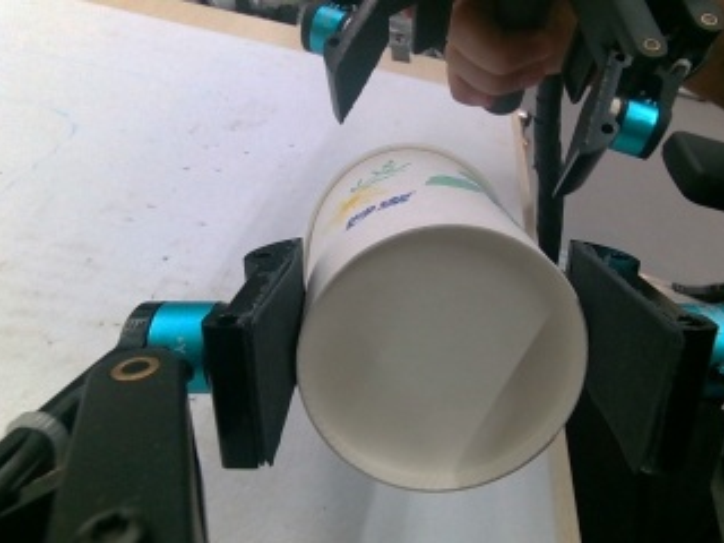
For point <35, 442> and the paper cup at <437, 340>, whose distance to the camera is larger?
The paper cup at <437, 340>
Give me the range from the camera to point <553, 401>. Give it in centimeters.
Approx. 9 centimeters
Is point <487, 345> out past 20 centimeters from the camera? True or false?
False
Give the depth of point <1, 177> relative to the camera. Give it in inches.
Approx. 11 inches
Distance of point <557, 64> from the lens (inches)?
Approx. 8 inches
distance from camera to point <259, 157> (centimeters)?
Approx. 34 centimeters
